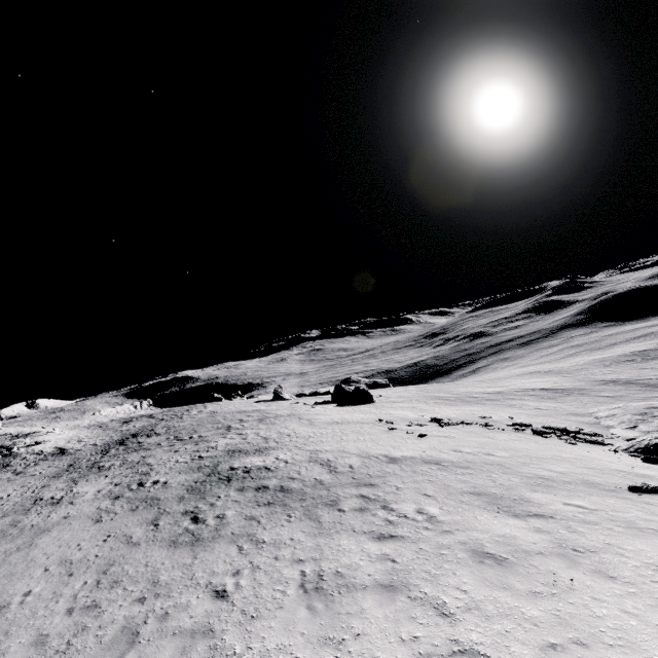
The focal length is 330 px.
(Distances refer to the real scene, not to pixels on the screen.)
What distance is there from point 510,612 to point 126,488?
66.2 ft

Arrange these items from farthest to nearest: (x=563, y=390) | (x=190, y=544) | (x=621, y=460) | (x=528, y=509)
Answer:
(x=563, y=390) > (x=621, y=460) > (x=190, y=544) > (x=528, y=509)

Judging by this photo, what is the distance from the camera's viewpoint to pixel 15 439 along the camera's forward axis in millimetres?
46469

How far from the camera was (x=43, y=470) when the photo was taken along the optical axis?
31.2 meters

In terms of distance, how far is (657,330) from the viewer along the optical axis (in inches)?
3086

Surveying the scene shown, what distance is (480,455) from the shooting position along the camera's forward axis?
1656 cm

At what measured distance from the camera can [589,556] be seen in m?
7.34

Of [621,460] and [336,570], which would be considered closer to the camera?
[336,570]

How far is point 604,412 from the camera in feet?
97.7

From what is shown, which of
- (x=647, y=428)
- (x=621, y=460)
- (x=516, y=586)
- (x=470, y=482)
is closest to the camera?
(x=516, y=586)

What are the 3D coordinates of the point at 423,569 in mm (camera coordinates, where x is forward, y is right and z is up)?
(7668, 2193, -5595)

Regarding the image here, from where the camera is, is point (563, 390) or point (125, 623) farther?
point (563, 390)

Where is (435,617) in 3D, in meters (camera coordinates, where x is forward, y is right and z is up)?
(6.19, 2.00, -5.42)

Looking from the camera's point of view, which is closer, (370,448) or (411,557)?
(411,557)

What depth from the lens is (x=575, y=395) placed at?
129 feet

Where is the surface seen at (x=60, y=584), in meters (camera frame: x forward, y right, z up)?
(10.04, -8.20, -7.80)

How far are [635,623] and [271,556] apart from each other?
7880 millimetres

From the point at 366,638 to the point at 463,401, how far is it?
38.5 metres

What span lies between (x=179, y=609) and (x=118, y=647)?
1235 millimetres

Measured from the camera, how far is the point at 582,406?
34062mm

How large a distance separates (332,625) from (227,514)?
25.1 ft

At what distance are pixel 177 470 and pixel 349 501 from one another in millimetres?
13460

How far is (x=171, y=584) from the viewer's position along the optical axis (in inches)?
350
